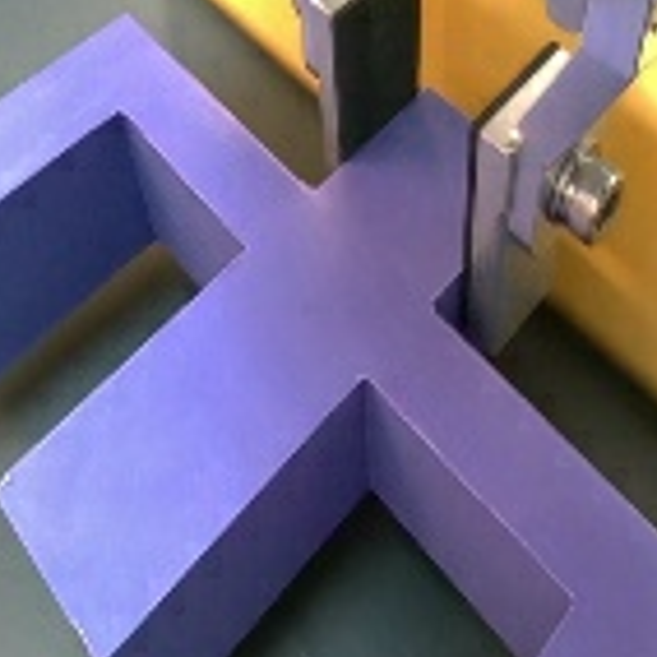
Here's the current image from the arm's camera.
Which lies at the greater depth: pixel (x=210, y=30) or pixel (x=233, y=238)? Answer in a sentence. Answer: It's pixel (x=210, y=30).
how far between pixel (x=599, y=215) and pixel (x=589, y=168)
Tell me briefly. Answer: roughly 0.6 cm
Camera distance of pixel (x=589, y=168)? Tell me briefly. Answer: 12.1 cm, roughly.
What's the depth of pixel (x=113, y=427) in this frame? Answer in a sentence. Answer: I'd estimate 13.0 cm.
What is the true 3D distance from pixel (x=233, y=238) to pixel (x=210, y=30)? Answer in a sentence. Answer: The distance is about 11.0 cm.
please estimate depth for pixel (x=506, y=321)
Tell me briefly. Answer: Roughly 15.1 cm.
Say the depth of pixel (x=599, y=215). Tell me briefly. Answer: 12.0 cm or so.
